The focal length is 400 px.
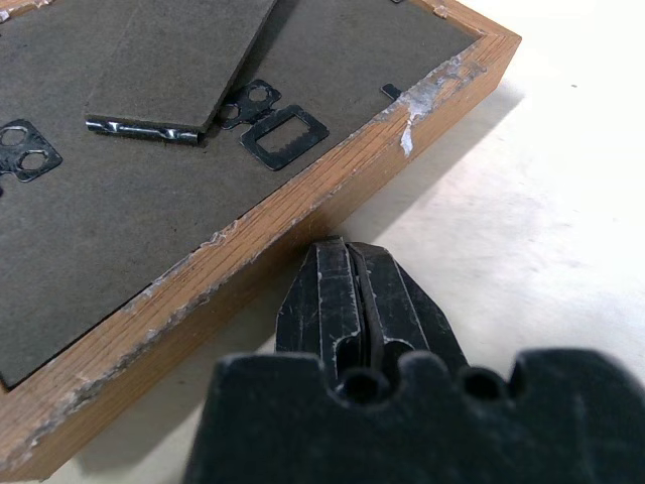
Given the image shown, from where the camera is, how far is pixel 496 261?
0.116m

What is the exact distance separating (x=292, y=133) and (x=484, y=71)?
6.9 centimetres

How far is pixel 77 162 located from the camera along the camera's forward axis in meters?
0.103

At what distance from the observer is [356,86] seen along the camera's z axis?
0.120m

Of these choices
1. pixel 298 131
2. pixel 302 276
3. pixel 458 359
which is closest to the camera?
pixel 458 359

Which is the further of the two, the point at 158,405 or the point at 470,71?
the point at 470,71

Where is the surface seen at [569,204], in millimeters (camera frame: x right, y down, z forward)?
(81, -12, 127)

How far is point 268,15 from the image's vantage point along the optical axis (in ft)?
0.431

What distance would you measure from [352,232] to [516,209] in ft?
0.178

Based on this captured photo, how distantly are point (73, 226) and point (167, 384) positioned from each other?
0.044 m

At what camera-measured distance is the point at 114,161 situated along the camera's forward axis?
103 mm

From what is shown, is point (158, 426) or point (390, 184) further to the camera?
point (390, 184)

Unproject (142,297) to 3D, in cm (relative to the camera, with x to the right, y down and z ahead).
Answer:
(-3.5, 1.1, 8.0)

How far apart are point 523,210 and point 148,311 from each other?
0.366 ft

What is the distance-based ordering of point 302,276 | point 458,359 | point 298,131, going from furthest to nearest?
point 298,131 → point 302,276 → point 458,359

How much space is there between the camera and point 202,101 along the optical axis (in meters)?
0.109

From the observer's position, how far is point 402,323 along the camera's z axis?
0.068 m

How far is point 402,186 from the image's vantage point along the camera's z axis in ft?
0.405

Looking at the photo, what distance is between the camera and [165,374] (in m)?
0.092

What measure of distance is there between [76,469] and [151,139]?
0.080 m

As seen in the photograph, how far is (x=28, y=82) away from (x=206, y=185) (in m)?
0.071

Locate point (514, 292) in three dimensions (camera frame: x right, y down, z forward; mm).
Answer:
(56, 14, 112)
